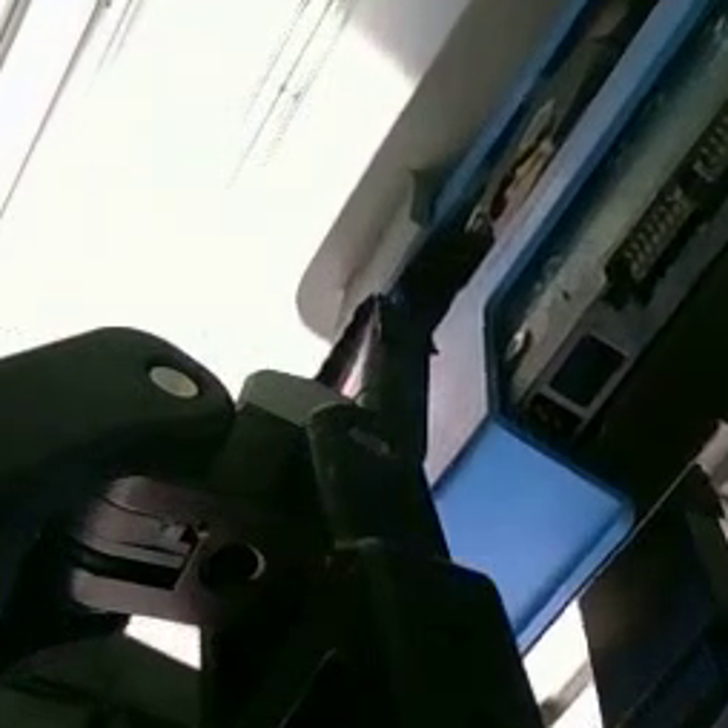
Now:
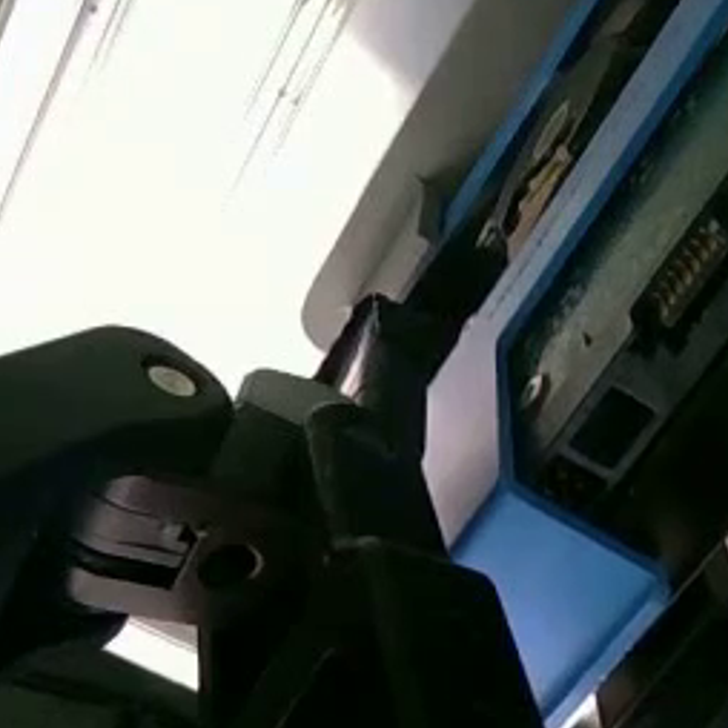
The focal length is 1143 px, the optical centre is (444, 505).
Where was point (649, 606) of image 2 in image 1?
[615, 529]
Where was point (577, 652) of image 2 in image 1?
[553, 569]
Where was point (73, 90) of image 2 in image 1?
[85, 79]
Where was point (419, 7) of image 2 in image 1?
[414, 12]
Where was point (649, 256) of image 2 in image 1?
[622, 222]
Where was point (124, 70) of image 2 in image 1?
[135, 62]
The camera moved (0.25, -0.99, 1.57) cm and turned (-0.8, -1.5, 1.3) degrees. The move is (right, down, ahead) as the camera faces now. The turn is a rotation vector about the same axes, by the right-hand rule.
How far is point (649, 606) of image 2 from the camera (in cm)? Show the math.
Match in image 1: (615, 529)
Lens distortion: small
Without the rotation = (615, 529) rotated by (0.8, 1.5, -1.3) degrees = (646, 509)
Shift in y = 509 - 606 = -97 px
Pixels from centre = 509 - 505 = 4 px
Depth = (focal length * move down - pixels from centre * move ahead) / shift = (1143 * (-0.99) - 4 * 1.57) / (-97) = (-1131.57 - 6.28) / (-97) = -1137.85 / (-97) = 11.7 cm
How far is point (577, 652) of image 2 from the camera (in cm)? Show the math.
Match in image 1: (553, 569)
Lens distortion: small
Without the rotation = (553, 569) rotated by (0.8, 1.5, -1.3) degrees = (584, 550)
Shift in y = 550 - 652 = -102 px
Pixels from centre = 550 - 505 = 45 px
Depth = (focal length * move down - pixels from centre * move ahead) / shift = (1143 * (-0.99) - 45 * 1.57) / (-102) = (-1131.57 - 70.65) / (-102) = -1202.22 / (-102) = 11.8 cm
